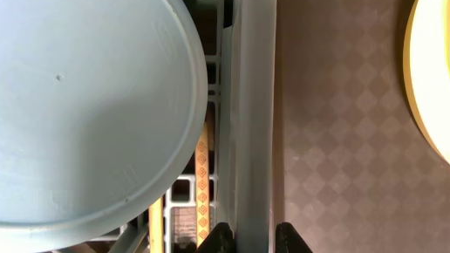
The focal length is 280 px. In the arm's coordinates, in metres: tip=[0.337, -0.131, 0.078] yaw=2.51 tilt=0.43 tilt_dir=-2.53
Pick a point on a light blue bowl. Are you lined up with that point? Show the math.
Light blue bowl: pixel (57, 112)
Going straight down, the gripper lands at: (247, 238)
Gap right in the image: about -0.054 m
Gap up in the image: about 0.042 m
Image right, in the arm's axes = (cos(yaw), sin(yaw)) = (cos(2.51), sin(2.51)) = (-0.807, 0.590)
Image up, in the arm's axes = (-sin(yaw), cos(yaw)) = (-0.590, -0.807)
Move = gap right * image right + gap up * image up = -0.054 * (-0.807, 0.590) + 0.042 * (-0.590, -0.807) = (0.019, -0.066) m
Goal = tip + move = (0.337, -0.131) + (0.019, -0.066) = (0.356, -0.197) m
Length of the move = sqrt(0.019^2 + (-0.066)^2) = 0.069 m
Lined up (within 0.02 m)? 0.069 >= 0.02, so no
